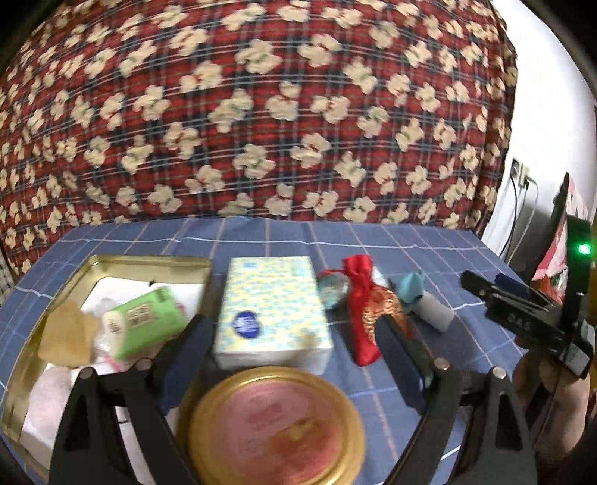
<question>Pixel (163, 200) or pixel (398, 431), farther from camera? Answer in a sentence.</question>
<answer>My answer is pixel (163, 200).</answer>
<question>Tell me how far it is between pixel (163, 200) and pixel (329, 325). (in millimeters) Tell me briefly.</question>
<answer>~395 millimetres</answer>
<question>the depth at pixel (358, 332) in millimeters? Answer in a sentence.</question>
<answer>I'd estimate 209 millimetres.</answer>
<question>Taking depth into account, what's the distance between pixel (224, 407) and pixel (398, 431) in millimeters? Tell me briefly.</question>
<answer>approx 148 millimetres</answer>
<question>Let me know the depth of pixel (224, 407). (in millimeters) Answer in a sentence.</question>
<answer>Its depth is about 115 millimetres.</answer>
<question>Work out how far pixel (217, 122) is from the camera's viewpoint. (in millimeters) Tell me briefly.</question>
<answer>337 millimetres, roughly.</answer>
